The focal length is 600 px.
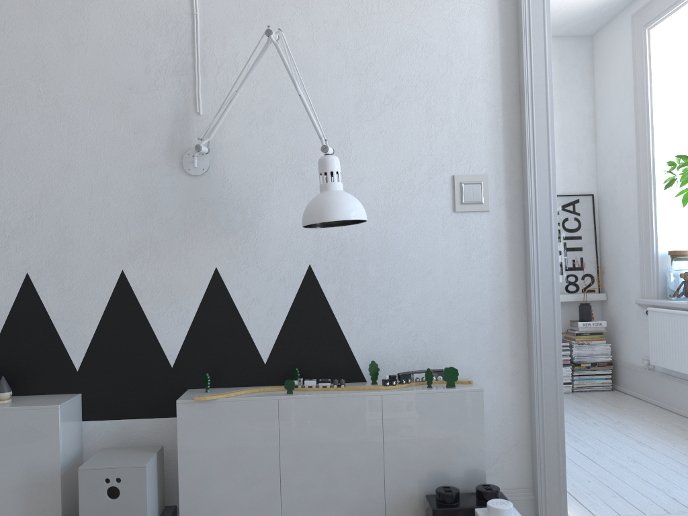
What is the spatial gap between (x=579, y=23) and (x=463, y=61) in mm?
3254

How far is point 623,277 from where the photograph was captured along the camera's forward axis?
4636mm

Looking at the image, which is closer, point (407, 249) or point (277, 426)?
point (277, 426)

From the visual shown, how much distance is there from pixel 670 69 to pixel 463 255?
10.3ft

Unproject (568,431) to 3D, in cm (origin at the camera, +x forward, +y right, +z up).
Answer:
(360, 136, -102)

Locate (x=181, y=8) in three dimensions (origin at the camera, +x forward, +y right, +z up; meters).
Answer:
(2.04, -0.56, 0.87)

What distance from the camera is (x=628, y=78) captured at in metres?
4.48

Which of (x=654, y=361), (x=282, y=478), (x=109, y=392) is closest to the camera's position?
(x=282, y=478)

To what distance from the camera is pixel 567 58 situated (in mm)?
5014

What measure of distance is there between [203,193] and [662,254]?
3.46 meters

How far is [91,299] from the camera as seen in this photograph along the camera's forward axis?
2015 millimetres

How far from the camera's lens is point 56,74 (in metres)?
2.02

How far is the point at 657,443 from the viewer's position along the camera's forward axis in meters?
3.31

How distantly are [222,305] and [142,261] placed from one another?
31 centimetres

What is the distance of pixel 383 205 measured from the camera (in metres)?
2.07

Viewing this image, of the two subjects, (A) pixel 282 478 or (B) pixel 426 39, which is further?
(B) pixel 426 39

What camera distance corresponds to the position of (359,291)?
81.2 inches

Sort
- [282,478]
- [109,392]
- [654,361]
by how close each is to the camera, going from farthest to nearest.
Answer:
[654,361] > [109,392] > [282,478]

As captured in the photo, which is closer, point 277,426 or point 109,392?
point 277,426

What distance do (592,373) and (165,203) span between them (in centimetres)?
384

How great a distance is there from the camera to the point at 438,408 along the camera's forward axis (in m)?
1.89

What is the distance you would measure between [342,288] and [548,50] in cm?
109

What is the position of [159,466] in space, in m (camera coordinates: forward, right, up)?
(1.91, -0.59, -0.65)
